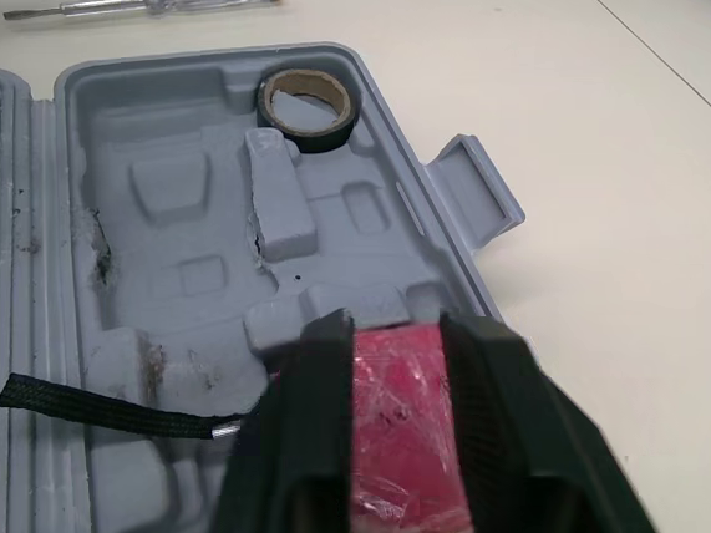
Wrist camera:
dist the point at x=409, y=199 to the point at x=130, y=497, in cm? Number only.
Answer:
12
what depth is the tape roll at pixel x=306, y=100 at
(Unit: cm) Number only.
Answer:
21
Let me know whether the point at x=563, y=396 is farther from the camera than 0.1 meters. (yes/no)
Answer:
No
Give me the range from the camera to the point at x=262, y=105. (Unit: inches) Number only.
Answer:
8
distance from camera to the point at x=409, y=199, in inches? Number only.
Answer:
7
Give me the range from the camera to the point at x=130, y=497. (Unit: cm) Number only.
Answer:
11
